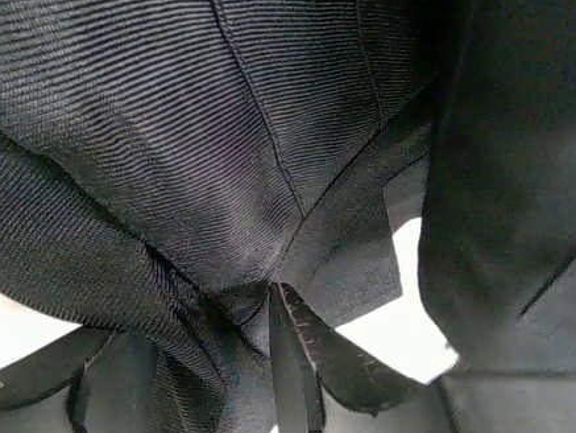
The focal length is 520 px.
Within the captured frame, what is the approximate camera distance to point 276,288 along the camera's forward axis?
137 millimetres

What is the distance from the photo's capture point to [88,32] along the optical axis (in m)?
0.087

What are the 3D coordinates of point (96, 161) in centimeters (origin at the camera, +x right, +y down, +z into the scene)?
(-3.7, -1.1, 9.6)

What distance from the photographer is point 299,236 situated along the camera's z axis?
158 mm

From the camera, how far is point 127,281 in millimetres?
110

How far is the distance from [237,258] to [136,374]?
0.040 meters

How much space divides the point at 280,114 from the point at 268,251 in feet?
0.130

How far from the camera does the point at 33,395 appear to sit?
0.214 feet

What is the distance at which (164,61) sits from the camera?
0.325ft

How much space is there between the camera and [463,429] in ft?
0.110

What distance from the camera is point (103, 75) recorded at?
0.090 meters

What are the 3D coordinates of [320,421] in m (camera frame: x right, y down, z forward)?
(0.004, 0.024, 0.060)

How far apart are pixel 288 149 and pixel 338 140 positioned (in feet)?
0.065

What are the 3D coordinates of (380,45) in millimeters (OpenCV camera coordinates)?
(24, -45, 142)

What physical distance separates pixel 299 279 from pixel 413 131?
0.195 ft

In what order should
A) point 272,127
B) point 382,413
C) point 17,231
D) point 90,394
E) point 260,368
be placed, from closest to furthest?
point 382,413, point 90,394, point 17,231, point 272,127, point 260,368

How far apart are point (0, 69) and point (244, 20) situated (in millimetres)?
51

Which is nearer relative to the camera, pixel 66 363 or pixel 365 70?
pixel 66 363

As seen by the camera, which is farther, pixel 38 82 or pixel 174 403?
pixel 174 403

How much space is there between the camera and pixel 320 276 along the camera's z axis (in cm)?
18.0

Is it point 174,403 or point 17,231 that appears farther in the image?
point 174,403

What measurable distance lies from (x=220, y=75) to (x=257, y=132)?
19 millimetres

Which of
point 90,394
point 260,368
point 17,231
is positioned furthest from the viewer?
point 260,368
